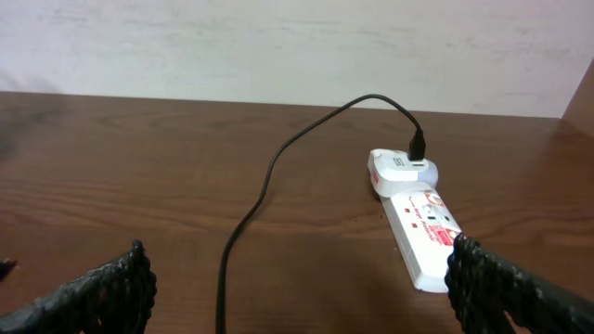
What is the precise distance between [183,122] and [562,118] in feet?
2.48

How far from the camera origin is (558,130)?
570mm

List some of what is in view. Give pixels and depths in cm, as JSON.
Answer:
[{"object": "socket", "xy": [422, 233], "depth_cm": 28.7}]

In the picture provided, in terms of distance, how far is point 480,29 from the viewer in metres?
0.53

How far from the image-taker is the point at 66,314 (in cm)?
6.4

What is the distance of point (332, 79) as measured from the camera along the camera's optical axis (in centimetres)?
58.1

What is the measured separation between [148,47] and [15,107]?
0.876 feet

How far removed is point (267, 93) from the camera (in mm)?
595

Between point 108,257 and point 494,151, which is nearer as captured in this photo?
point 108,257

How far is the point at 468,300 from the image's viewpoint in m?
0.08

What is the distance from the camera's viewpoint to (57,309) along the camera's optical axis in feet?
0.21

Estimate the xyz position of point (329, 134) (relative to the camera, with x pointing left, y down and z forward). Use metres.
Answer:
(-0.058, -0.052, 0.507)

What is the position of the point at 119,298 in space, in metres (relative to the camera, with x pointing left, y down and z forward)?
(0.047, 0.035, 0.080)

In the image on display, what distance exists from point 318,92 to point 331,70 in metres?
0.05

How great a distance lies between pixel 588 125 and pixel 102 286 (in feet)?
2.57

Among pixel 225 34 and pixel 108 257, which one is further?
pixel 225 34

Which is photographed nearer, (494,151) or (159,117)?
(494,151)

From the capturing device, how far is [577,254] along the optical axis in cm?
31.0
